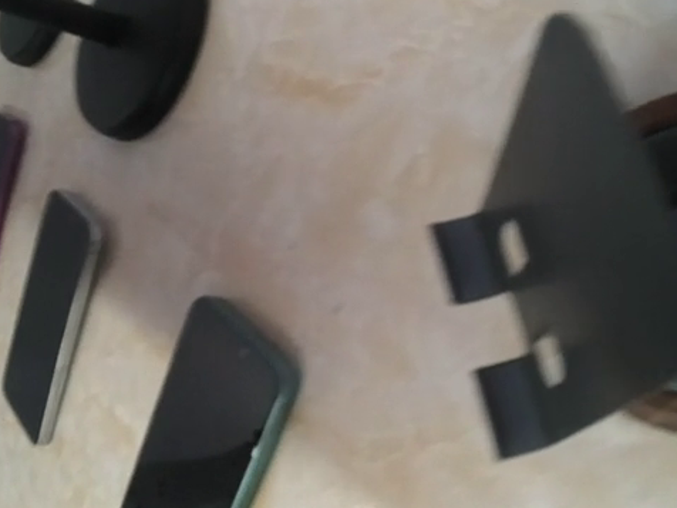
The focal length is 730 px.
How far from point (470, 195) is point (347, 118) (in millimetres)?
66

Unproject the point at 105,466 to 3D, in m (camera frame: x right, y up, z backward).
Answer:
(-0.123, -0.113, -0.369)

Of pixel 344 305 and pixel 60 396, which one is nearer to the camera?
pixel 344 305

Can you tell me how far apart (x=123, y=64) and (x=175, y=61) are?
0.129ft

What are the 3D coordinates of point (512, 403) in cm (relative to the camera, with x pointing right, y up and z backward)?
(4.5, -3.8, -18.2)

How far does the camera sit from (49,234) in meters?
0.419

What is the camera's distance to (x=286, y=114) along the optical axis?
30.3 centimetres

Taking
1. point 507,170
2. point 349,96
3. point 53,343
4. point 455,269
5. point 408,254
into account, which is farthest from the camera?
point 53,343

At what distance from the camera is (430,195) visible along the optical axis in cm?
25.0

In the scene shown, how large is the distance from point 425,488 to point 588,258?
0.437 ft

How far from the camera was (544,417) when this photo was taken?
176mm

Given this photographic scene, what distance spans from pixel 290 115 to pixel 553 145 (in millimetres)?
182

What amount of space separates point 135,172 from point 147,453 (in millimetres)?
146

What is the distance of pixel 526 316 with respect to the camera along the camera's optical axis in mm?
180

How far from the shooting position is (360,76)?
27.8 centimetres

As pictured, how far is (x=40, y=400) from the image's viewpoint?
1.334ft

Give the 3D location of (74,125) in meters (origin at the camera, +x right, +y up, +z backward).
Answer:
(-0.165, 0.080, -0.436)

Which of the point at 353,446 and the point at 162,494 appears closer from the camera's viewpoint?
the point at 353,446

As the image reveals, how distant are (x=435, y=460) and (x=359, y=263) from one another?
0.076m

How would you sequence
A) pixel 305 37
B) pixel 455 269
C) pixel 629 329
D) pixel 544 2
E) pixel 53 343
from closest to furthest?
pixel 629 329
pixel 455 269
pixel 544 2
pixel 305 37
pixel 53 343

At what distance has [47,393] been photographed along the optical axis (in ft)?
1.318

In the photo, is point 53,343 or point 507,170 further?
point 53,343

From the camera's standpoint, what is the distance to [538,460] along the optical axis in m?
0.211
